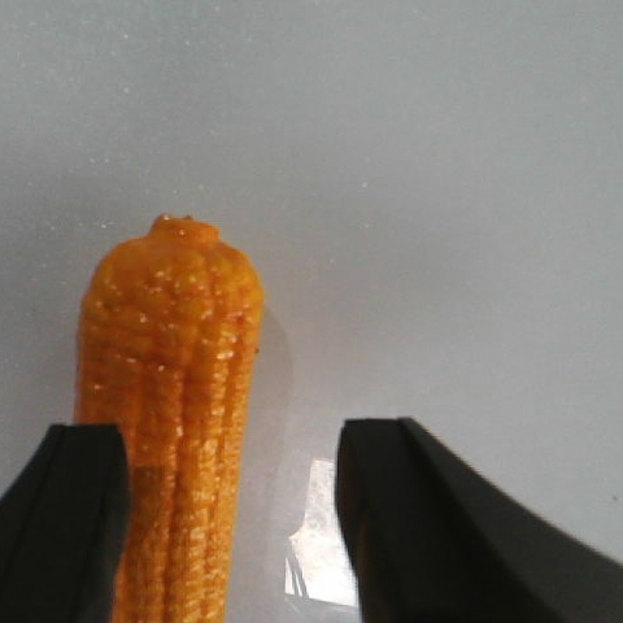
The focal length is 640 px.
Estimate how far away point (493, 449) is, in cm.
18.3
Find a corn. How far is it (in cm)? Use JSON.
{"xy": [171, 308], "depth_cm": 14.2}
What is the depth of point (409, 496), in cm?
9.3
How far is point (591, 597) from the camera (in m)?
0.067
